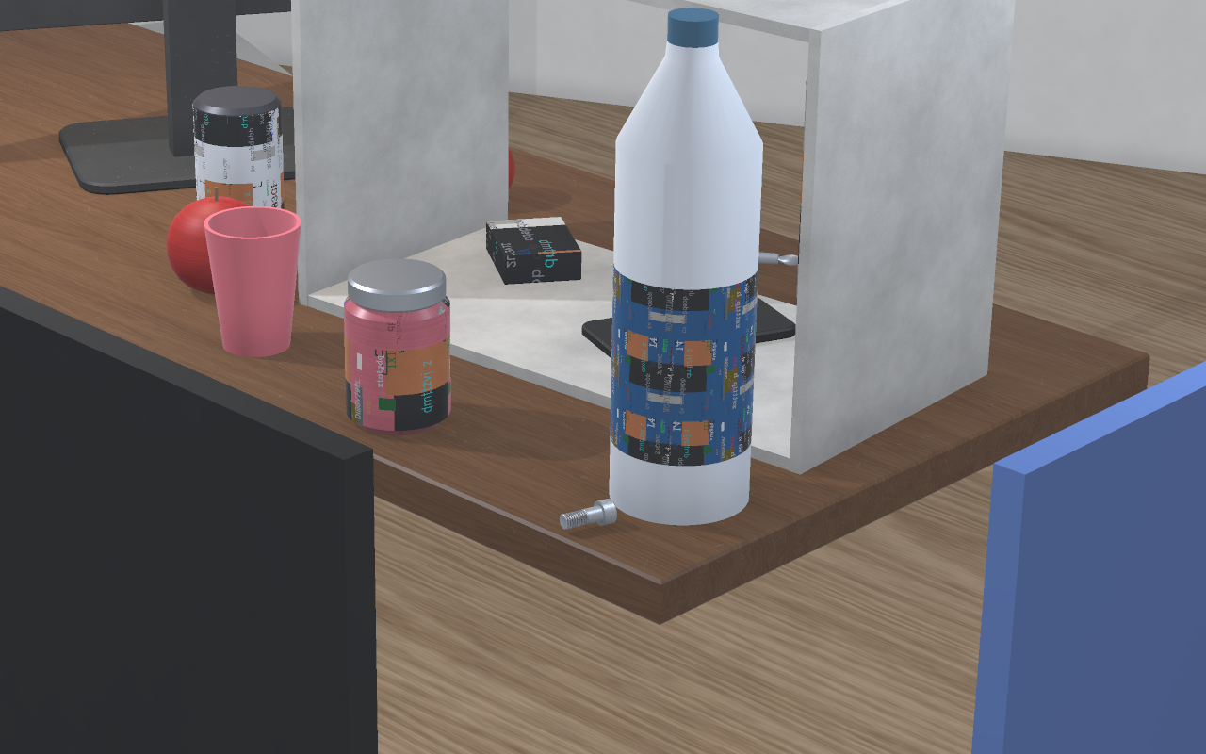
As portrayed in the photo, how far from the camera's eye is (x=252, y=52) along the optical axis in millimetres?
3372

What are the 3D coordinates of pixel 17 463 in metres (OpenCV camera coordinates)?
(-0.341, 0.050, 1.674)

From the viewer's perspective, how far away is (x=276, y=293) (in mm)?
1985

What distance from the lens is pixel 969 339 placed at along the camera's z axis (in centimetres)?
196.4

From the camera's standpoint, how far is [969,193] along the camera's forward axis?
191.2 centimetres

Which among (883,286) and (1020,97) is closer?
(883,286)

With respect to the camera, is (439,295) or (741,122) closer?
(741,122)

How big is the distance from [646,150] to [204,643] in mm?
385

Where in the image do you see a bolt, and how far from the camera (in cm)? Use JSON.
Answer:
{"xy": [591, 515], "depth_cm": 175.3}

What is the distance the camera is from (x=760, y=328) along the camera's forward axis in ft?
6.64

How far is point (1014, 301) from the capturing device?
12.940ft

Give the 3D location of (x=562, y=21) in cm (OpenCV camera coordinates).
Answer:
(-6.7, -58.5, 472.2)

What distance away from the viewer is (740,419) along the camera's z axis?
1757 mm

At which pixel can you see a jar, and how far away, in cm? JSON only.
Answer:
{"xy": [397, 347], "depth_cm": 185.2}

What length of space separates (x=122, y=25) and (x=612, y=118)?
1970 millimetres

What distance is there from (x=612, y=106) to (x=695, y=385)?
3.04m

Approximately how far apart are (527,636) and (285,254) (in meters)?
1.11

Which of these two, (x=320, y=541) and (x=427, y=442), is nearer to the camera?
(x=320, y=541)

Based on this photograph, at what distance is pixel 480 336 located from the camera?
2024 mm
